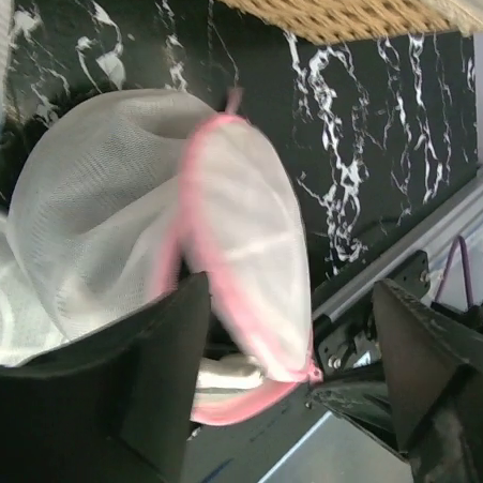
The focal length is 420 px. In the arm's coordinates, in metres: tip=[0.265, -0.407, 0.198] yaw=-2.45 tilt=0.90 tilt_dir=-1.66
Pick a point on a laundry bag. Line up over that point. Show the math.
Laundry bag: pixel (146, 183)
Spot straight below the gripper: (226, 252)
Gap right in the picture: about -0.014 m
Gap up in the picture: about 0.025 m
Picture right, in the arm's axes = (cos(yaw), sin(yaw)) = (cos(-2.45), sin(-2.45)) = (-0.770, -0.638)
Picture up, in the arm's axes = (-sin(yaw), cos(yaw)) = (0.638, -0.770)
Move = gap right * picture right + gap up * picture up = -0.014 * (-0.770, -0.638) + 0.025 * (0.638, -0.770) = (0.027, -0.010) m
Goal = tip + move = (0.265, -0.407) + (0.027, -0.010) = (0.292, -0.417) m
Length of the move = sqrt(0.027^2 + (-0.010)^2) = 0.029 m
Lined up to begin with (within 0.02 m)? 0.029 >= 0.02, so no
